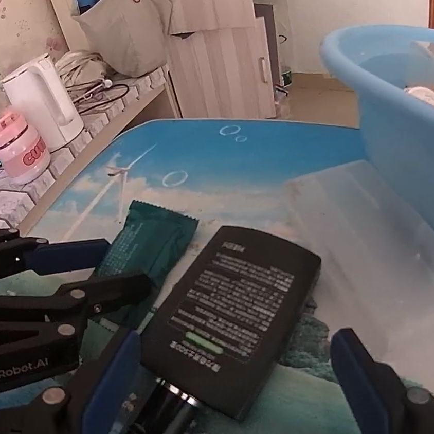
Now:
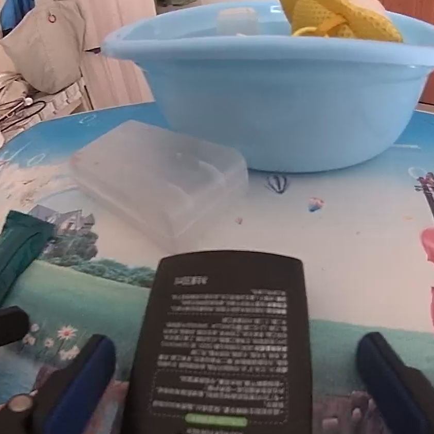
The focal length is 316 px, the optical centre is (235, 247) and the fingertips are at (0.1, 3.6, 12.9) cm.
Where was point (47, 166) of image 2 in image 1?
[197, 193]
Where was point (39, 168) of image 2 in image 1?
[184, 192]
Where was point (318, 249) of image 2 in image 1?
out of view
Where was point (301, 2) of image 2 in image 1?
out of view
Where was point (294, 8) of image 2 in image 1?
out of view
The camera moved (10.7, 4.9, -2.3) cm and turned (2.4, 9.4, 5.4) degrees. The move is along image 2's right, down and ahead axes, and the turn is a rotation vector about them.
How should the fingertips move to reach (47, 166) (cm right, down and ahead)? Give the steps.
In image 1: (197, 193)
Lens distortion: too large to triangulate
Depth ≈ 25.1 cm
Right of the camera ≈ -17.6 cm
Down from the camera ≈ -7.6 cm
Offset = (right, down, depth) − fingertips = (-17.6, -7.6, 25.1) − (0.1, 3.6, 12.9) = (-17.7, -11.2, 12.2) cm
Would closing now pinch that exact spot? no
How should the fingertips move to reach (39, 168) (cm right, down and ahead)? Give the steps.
In image 1: (184, 192)
Lens distortion: too large to triangulate
Depth ≈ 25.1 cm
Right of the camera ≈ -18.6 cm
Down from the camera ≈ -7.5 cm
Offset = (right, down, depth) − fingertips = (-18.6, -7.5, 25.1) − (0.1, 3.6, 12.9) = (-18.7, -11.1, 12.2) cm
Would closing now pinch that exact spot? no
